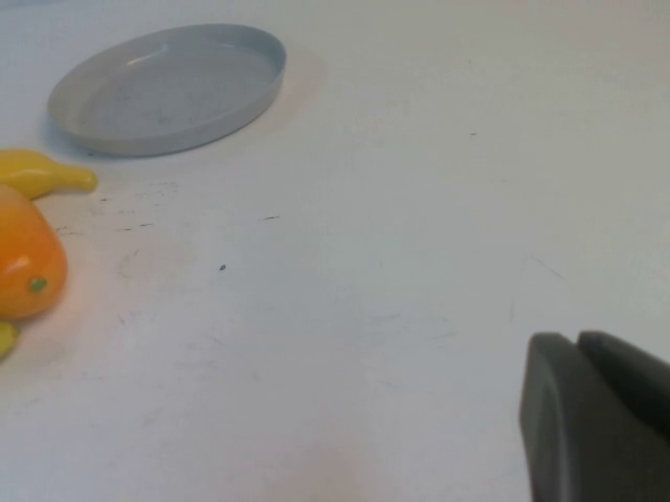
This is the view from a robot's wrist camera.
Kindly provide the distance between the grey-blue plate @ 169,88 and the blushed mango @ 26,267. (in millimetres)
I'd say 248 mm.
Check: the spot at pixel 584,68 nearer than 200 mm to camera?
No.
depth from camera for the grey-blue plate @ 169,88
(in millimetres)
500 mm.
